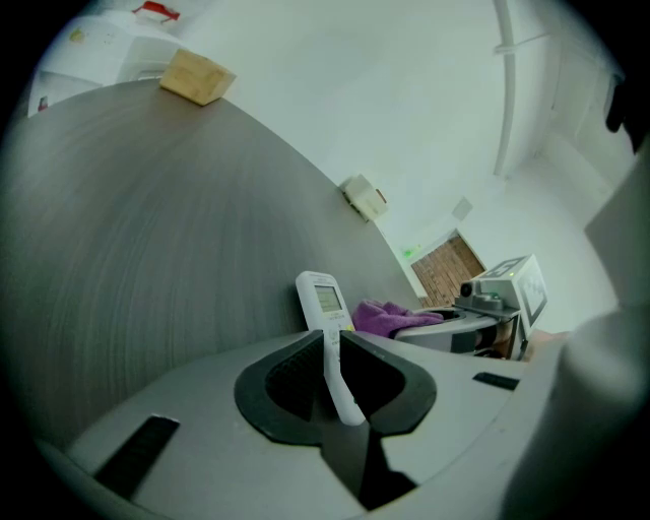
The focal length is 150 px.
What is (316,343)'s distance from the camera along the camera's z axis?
3.64 inches

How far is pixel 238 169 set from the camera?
6.83 inches

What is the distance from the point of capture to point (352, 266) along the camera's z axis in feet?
0.935

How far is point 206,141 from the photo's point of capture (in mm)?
147

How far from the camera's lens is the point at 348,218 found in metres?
0.497

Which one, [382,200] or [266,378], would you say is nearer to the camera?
[266,378]

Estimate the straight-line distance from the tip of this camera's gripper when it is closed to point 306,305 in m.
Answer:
0.030

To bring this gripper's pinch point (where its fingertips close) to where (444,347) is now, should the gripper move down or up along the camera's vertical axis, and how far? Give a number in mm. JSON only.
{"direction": "down", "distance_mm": 25}

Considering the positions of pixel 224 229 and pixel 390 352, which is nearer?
pixel 390 352

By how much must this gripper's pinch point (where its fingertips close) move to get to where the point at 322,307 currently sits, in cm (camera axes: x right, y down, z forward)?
(-1.2, -1.0, 1.8)

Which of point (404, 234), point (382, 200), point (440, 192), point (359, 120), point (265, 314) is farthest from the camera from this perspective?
point (404, 234)

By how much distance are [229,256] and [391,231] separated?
4.312 feet

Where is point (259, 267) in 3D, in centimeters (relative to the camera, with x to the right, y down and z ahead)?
(-5.7, 0.9, 12.2)

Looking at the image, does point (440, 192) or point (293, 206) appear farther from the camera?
point (440, 192)

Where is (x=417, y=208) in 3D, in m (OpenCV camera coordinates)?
(0.730, -0.386, 1.098)

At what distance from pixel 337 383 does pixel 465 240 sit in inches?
76.06

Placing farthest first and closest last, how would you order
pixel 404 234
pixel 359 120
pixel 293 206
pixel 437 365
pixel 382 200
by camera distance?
pixel 404 234 > pixel 382 200 > pixel 359 120 > pixel 293 206 > pixel 437 365

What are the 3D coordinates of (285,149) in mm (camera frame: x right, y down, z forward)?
(-131, -341, 421)

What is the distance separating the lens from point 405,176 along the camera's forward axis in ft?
2.608

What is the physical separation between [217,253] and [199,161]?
4.76 inches

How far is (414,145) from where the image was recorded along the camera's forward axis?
632 millimetres

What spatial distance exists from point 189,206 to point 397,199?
3.583 feet

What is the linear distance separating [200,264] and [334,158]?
2.298ft

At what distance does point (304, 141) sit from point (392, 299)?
63.7cm

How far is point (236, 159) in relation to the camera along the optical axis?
18.0 cm

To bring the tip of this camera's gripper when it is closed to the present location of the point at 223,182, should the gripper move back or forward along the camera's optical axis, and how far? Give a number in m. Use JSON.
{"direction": "forward", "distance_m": 0.030}

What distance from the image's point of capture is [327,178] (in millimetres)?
656
